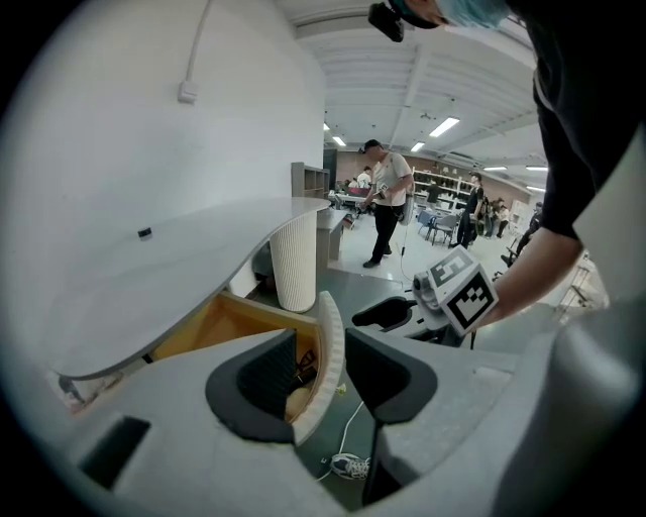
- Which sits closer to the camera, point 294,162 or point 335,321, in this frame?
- point 335,321
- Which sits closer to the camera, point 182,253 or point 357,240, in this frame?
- point 182,253
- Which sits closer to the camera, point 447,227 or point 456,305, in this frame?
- point 456,305
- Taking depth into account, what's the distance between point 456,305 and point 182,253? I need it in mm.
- 440 millimeters
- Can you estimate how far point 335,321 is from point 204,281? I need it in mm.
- 193 millimeters
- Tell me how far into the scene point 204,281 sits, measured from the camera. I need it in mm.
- 176 millimeters
